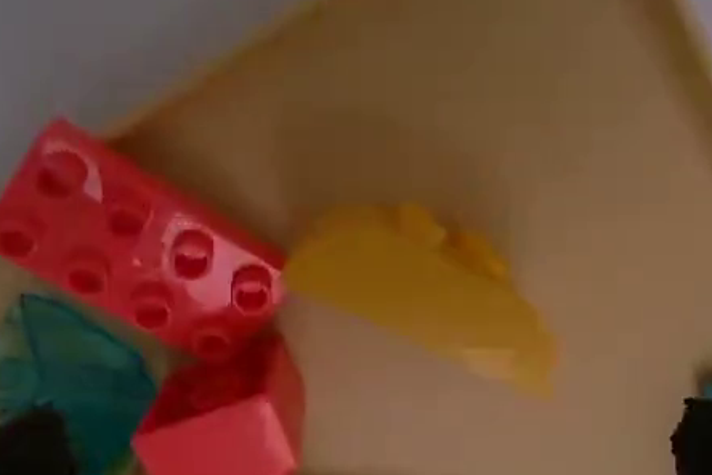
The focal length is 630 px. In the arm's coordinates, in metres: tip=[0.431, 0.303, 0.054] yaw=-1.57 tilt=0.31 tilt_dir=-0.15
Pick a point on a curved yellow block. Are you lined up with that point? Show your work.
Curved yellow block: at (417, 288)
Where the gripper would land: (368, 340)
Error right in the image ≈ 0.010 m
Error up in the image ≈ 0.011 m
Image right, in the arm's axes = (cos(yaw), sin(yaw)) = (cos(-1.57), sin(-1.57)) = (0.001, -1.000)
Image up, in the arm's axes = (-sin(yaw), cos(yaw)) = (1.000, 0.001)
Move = error right × image right + error up × image up = 0.010 × (0.001, -1.000) + 0.011 × (1.000, 0.001) = (0.011, -0.010) m
Target = tip + move = (0.431, 0.303) + (0.011, -0.010) = (0.442, 0.293) m
Distance to move = √(0.011² + (-0.010)²) = 0.015 m
Lined up (within 0.02 m)? 0.015 < 0.02, so yes
